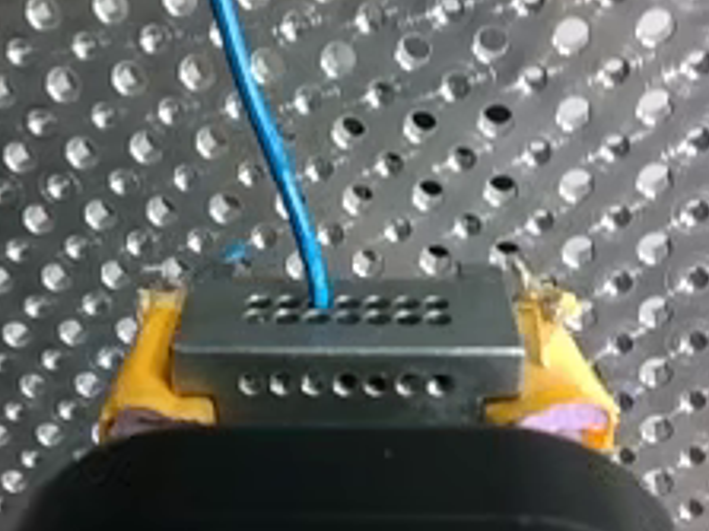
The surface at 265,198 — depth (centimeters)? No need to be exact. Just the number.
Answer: 27
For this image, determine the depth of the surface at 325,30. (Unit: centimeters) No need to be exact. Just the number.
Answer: 25
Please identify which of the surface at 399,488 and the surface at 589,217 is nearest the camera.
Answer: surface at 399,488
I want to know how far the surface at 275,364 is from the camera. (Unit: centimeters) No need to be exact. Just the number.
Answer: 12
